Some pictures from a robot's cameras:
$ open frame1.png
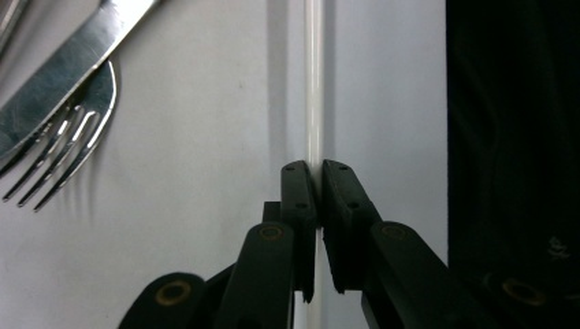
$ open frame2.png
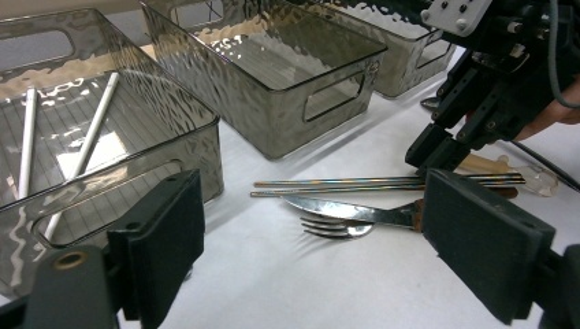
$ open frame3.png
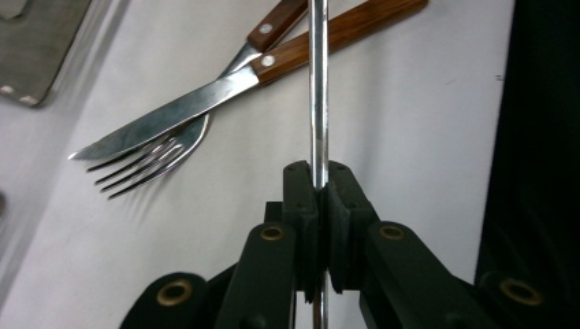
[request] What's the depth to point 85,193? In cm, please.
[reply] It's about 16.0 cm away.
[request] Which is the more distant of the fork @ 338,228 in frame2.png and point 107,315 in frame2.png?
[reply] That's the fork @ 338,228 in frame2.png.
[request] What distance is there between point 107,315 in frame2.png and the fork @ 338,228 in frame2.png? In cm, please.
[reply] Around 19.8 cm, point to point.
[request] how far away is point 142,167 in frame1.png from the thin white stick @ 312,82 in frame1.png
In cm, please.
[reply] I get 8.0 cm.
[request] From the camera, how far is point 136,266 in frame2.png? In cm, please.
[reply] Close to 6.2 cm.
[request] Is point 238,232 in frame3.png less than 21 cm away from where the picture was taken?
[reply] Yes.
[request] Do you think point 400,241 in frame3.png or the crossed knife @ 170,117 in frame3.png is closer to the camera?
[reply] Closer: point 400,241 in frame3.png
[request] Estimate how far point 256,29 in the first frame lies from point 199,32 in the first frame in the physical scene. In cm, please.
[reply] Roughly 2.4 cm in a straight line.
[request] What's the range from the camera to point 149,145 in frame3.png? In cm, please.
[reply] Looks like 15.8 cm.
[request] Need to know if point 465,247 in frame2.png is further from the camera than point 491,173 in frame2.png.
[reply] No.
